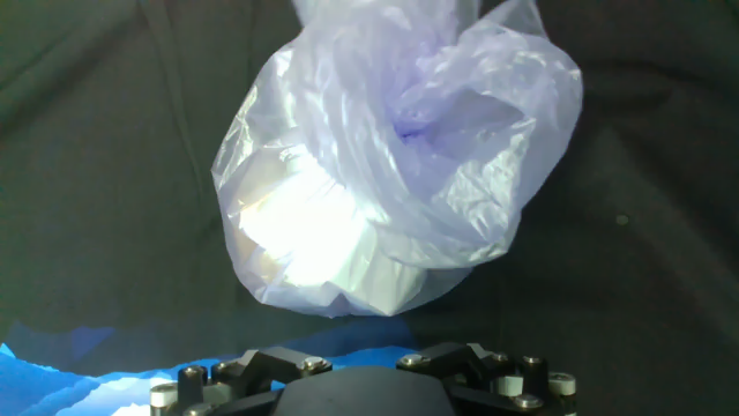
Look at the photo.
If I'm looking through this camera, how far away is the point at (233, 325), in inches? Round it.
approximately 17 inches

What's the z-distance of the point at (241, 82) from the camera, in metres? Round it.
approximately 0.42 metres

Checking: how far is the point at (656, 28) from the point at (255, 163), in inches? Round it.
approximately 14 inches

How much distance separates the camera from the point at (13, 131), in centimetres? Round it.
approximately 42 centimetres

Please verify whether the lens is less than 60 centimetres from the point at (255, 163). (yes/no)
yes

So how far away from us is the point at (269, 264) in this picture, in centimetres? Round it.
approximately 30 centimetres

